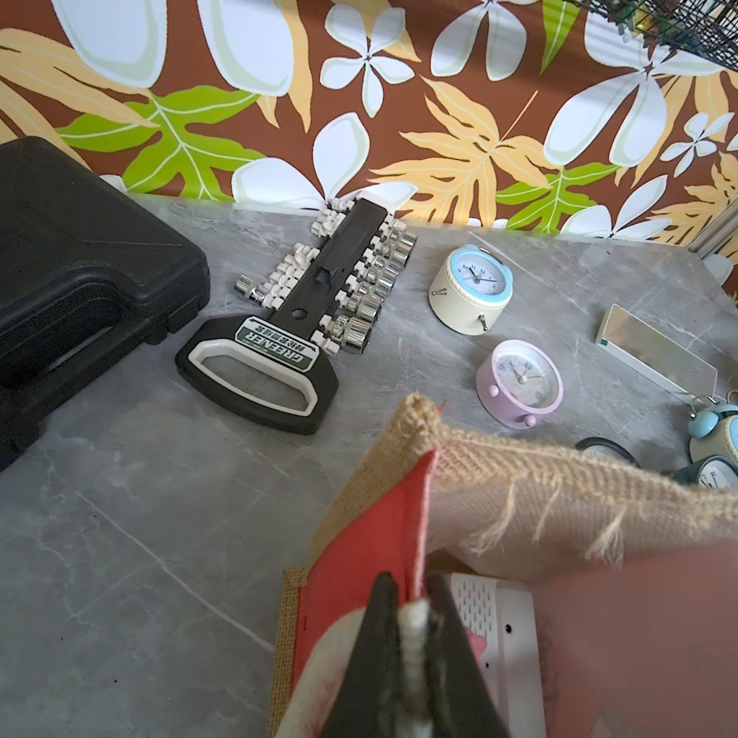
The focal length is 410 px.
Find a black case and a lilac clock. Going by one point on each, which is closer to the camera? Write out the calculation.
Black case: pixel (2, 275), depth ≈ 27.5 cm
Lilac clock: pixel (518, 380), depth ≈ 43.4 cm
Compare the depths: 27.5 < 43.4
Answer: black case
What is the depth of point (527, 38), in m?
0.435
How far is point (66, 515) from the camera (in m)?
0.273
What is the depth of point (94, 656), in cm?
24.3
